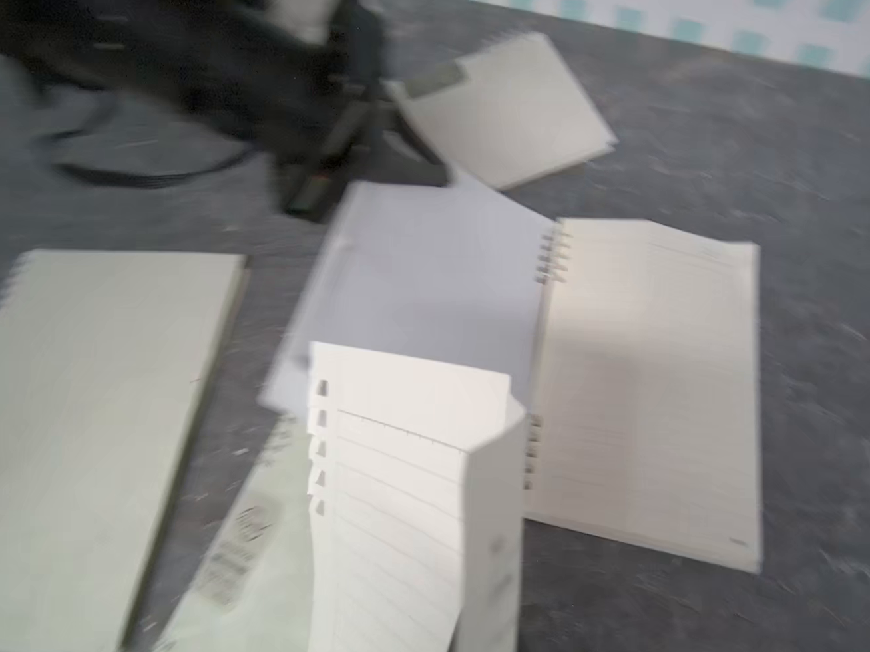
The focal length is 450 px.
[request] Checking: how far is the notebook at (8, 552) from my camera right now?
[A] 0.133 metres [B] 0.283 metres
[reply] [B] 0.283 metres
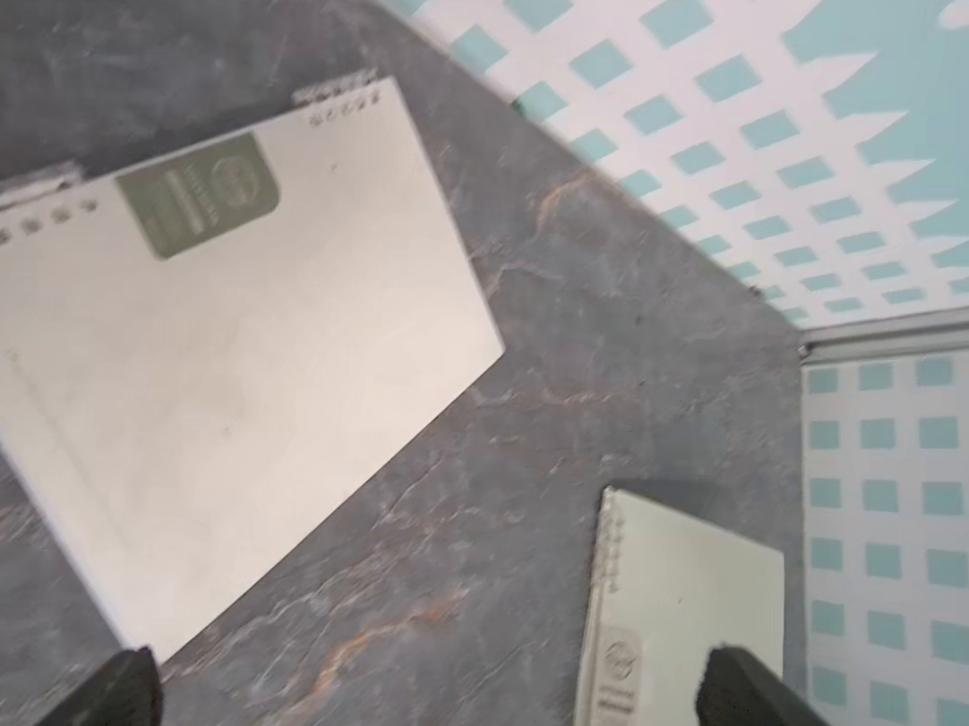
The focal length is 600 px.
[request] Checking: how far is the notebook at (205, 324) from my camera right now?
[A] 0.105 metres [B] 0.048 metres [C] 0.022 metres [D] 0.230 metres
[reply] [D] 0.230 metres
